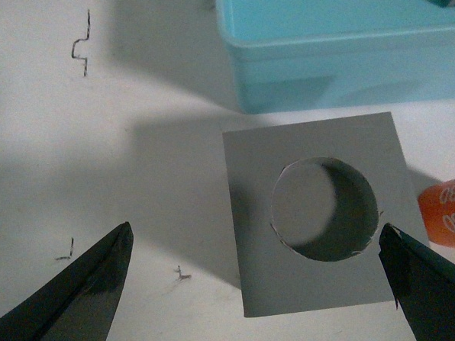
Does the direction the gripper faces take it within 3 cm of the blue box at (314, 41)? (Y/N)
N

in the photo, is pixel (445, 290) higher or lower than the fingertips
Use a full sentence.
Pixel (445, 290) is lower in the photo.

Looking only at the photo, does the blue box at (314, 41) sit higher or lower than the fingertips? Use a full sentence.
In the photo, the blue box at (314, 41) appears higher than the fingertips.

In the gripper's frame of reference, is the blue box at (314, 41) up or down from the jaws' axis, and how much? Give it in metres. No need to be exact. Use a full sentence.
For the arm to point straight at the blue box at (314, 41), its up/down shift in the tool frame is 0.05 m up.

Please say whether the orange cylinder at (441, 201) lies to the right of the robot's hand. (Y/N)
Y

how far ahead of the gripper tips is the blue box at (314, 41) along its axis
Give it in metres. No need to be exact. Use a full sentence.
The remaining forward travel before the fingers are even with the blue box at (314, 41) is 0.08 m.

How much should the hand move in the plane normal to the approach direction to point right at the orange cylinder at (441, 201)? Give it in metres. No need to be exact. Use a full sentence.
To center the orange cylinder at (441, 201) on the tool axis, the gripper moves 0.13 m to the right and 0.05 m down.

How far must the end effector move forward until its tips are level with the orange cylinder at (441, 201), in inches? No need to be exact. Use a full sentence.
Measured along the approach axis, the fingertips are short of the orange cylinder at (441, 201) by 3 in.

